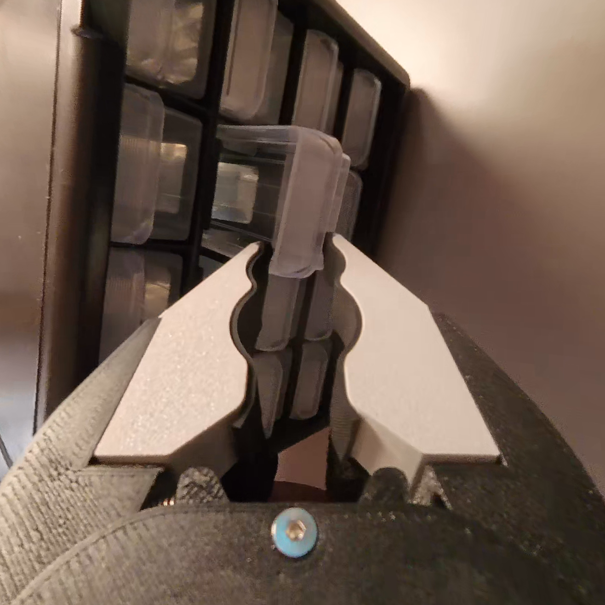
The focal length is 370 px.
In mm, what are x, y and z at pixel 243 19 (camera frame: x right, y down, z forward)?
(-25, -121, 150)

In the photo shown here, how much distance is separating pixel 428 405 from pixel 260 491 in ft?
0.679

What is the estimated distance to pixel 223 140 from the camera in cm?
16.6

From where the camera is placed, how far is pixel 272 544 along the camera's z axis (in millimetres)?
52

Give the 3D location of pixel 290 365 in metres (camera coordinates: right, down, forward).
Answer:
(-0.008, 0.041, 0.250)

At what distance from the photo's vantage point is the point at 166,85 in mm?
136

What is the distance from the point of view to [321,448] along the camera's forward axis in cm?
32.9

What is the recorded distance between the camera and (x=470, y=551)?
5.1cm

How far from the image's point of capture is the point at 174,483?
0.213 feet

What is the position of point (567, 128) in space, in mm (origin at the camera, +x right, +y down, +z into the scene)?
(147, -98, 205)

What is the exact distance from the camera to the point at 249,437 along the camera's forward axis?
7.6cm

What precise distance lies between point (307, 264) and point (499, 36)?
205mm

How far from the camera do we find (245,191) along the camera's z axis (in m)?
0.175

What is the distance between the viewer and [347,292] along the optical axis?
0.104 meters

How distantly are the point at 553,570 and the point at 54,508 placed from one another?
0.236 ft

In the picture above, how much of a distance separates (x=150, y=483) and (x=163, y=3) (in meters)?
0.144
